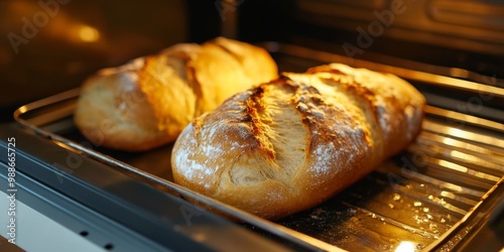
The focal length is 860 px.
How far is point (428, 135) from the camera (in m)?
0.817
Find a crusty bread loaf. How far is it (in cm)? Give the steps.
Pixel: (296, 138)
Endpoints: (173, 176), (423, 100)
Size in the image = sqrt((423 - 173)**2 + (176 - 100)**2) = 261 px
Physical size ~ 21.0 cm
Distance = focal length * physical size / size in the image = 860 * 21.0 / 261 = 69.2 cm
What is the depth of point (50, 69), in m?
0.814
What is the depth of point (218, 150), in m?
0.670
